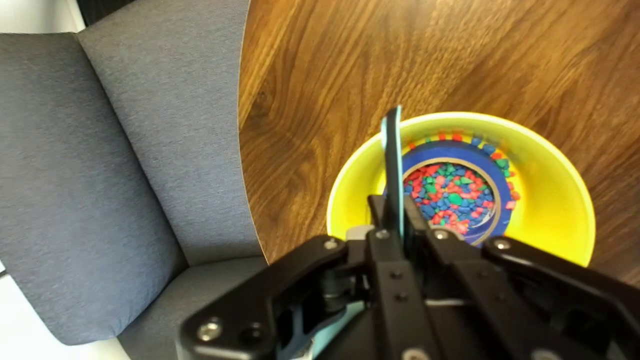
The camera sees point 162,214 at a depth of 120 cm.
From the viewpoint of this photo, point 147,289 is 114 cm away.
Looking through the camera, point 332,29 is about 29 cm away.
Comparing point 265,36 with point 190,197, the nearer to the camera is point 265,36.
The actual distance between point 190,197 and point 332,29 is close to 97 cm.
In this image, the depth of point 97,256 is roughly 102 cm.
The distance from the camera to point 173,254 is 122 cm.
